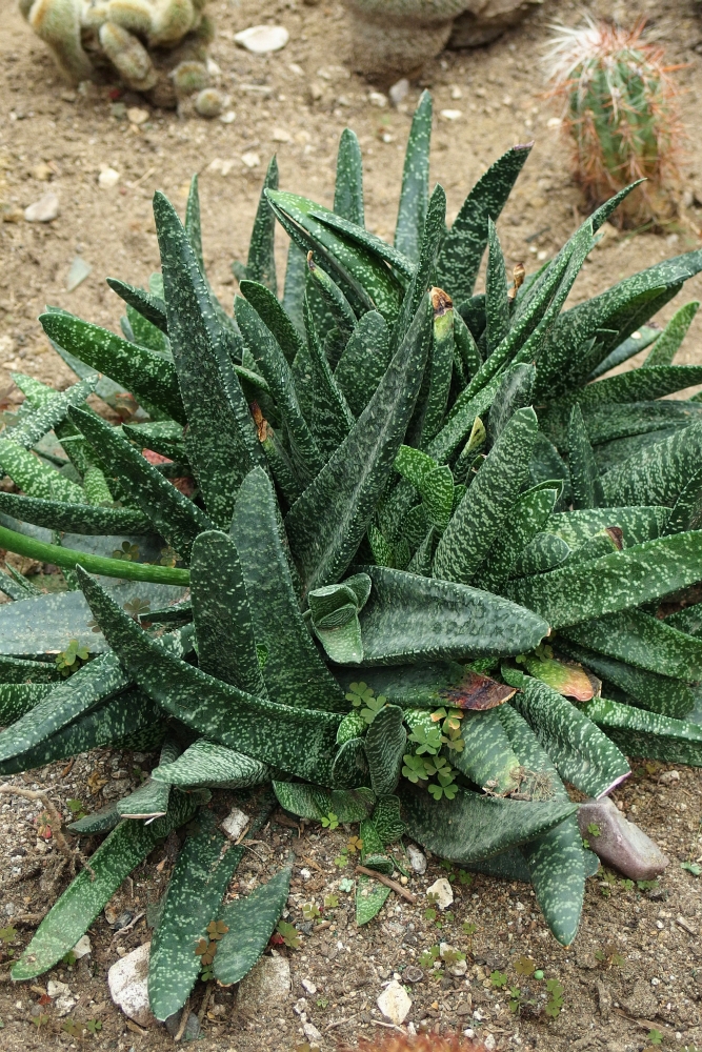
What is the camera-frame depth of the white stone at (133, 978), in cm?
102.5
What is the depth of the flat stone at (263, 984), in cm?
102.9
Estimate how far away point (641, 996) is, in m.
1.027
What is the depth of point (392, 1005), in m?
1.023
